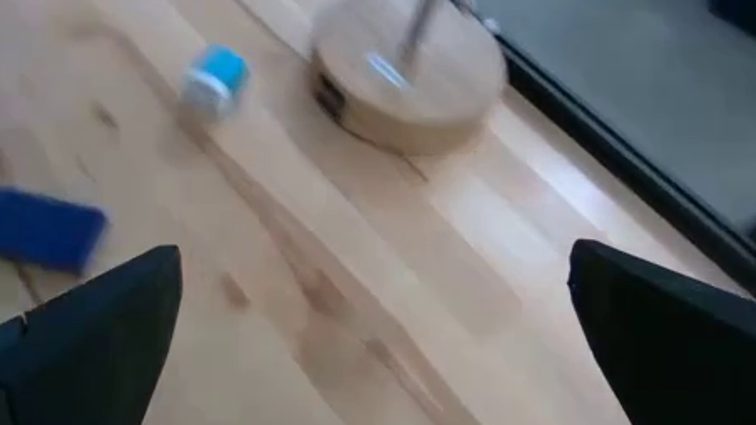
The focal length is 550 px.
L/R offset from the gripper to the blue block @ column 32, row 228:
Left: 6.5 in
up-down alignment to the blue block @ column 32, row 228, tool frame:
Down: 2.5 in
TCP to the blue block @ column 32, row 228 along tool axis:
6.0 in
